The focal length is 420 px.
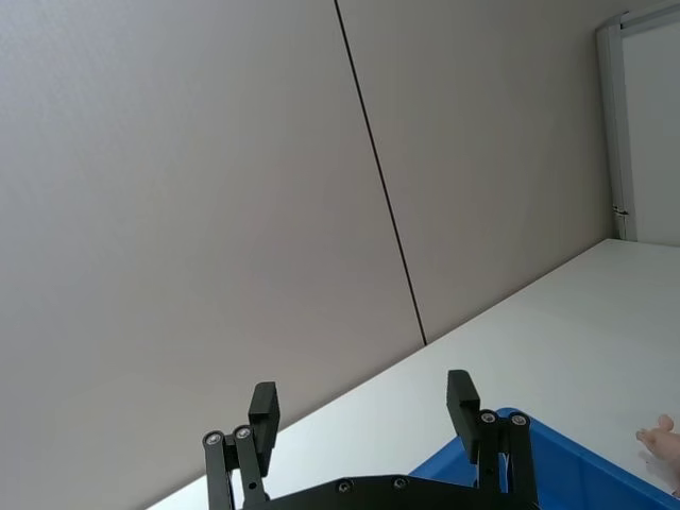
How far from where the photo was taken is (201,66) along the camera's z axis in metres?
0.43

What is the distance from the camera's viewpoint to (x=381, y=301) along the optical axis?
57.1 cm

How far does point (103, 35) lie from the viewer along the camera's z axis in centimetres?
38.8

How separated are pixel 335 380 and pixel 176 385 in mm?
199

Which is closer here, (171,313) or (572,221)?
(171,313)

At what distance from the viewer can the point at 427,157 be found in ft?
1.86

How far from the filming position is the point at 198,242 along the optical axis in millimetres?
454

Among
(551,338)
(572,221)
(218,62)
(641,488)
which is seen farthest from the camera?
(572,221)

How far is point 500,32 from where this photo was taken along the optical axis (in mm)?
589

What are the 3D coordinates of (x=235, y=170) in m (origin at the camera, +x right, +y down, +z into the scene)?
(-0.117, -0.086, 0.460)

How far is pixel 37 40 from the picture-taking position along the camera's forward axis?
14.49 inches

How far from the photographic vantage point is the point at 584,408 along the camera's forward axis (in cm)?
42.3

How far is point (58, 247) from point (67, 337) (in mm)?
91

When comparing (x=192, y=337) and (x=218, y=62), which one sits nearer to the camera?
(x=218, y=62)

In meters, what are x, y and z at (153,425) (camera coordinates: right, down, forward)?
(-0.209, 0.196, 0.461)

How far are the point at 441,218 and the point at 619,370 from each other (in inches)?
10.95

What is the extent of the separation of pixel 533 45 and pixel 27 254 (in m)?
0.70

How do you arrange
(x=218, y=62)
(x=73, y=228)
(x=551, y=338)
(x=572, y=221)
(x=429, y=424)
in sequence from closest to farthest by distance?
(x=73, y=228) → (x=218, y=62) → (x=429, y=424) → (x=551, y=338) → (x=572, y=221)

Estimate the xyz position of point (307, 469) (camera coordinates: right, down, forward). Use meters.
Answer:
(-0.037, 0.239, 0.452)

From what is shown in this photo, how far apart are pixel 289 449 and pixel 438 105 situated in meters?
0.47

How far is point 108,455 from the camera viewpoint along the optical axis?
44.5 centimetres

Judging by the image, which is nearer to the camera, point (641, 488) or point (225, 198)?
point (641, 488)

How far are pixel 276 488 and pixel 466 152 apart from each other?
0.49 metres
